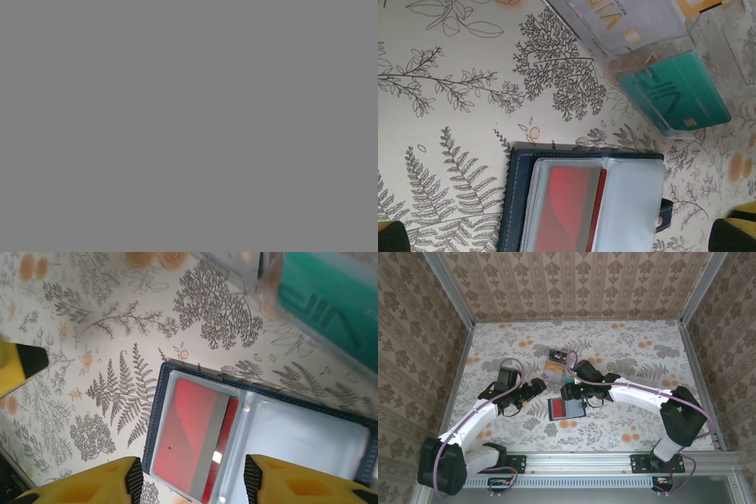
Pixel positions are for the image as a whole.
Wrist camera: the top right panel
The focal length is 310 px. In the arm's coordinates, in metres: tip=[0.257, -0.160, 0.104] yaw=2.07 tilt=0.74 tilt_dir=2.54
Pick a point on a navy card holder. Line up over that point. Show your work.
Navy card holder: at (503, 236)
Spot straight below the gripper: (448, 169)
Gap right in the picture ≈ 0.029 m
Gap up in the picture ≈ -0.047 m
Picture right, in the arm's axes = (cos(yaw), sin(yaw)) = (cos(2.07), sin(2.07)) = (-0.479, 0.878)
Picture up, in the arm's axes = (-sin(yaw), cos(yaw)) = (-0.878, -0.479)
Move = gap right × picture right + gap up × picture up = 0.029 × (-0.479, 0.878) + (-0.047) × (-0.878, -0.479) = (0.027, 0.048) m
Target = tip + move = (0.257, -0.160) + (0.027, 0.048) = (0.284, -0.112) m
Length of the move = √(0.027² + 0.048²) = 0.055 m
Lined up before the move (within 0.02 m)? 0.055 ≥ 0.02, so no
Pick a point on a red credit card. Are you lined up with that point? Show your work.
Red credit card: at (565, 220)
Spot straight below the gripper: (448, 169)
Gap right in the picture ≈ 0.071 m
Gap up in the picture ≈ -0.047 m
Picture right, in the arm's axes = (cos(yaw), sin(yaw)) = (cos(2.07), sin(2.07)) = (-0.479, 0.878)
Picture up, in the arm's axes = (-sin(yaw), cos(yaw)) = (-0.878, -0.479)
Move = gap right × picture right + gap up × picture up = 0.071 × (-0.479, 0.878) + (-0.047) × (-0.878, -0.479) = (0.007, 0.085) m
Target = tip + move = (0.257, -0.160) + (0.007, 0.085) = (0.264, -0.075) m
Length of the move = √(0.007² + 0.085²) = 0.085 m
Lined up (within 0.02 m)? 0.085 ≥ 0.02, so no
